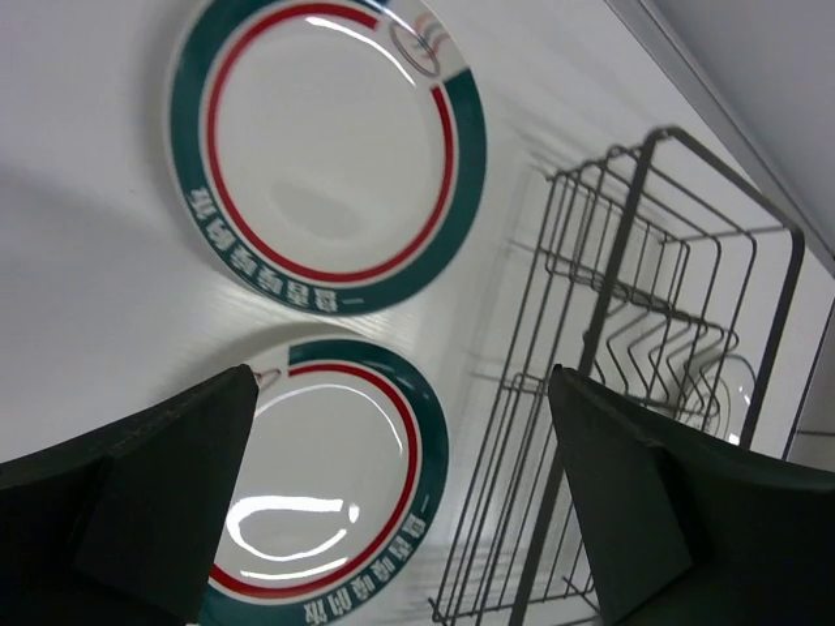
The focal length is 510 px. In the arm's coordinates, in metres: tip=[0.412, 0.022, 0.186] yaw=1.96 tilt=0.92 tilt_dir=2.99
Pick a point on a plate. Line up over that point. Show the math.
Plate: at (326, 133)
Going straight down, the gripper lands at: (240, 316)
Error right in the image ≈ 0.053 m
Error up in the image ≈ 0.105 m
Image right, in the arm's axes = (cos(yaw), sin(yaw)) = (cos(1.96), sin(1.96)) = (-0.379, 0.925)
Image up, in the arm's axes = (-sin(yaw), cos(yaw)) = (-0.925, -0.379)
Move = error right × image right + error up × image up = 0.053 × (-0.379, 0.925) + 0.105 × (-0.925, -0.379) = (-0.117, 0.009) m
Goal = tip + move = (0.412, 0.022) + (-0.117, 0.009) = (0.295, 0.031) m
Distance to move = √((-0.117)² + 0.009²) = 0.117 m
Lined up before the move (within 0.02 m)? 0.117 ≥ 0.02, so no
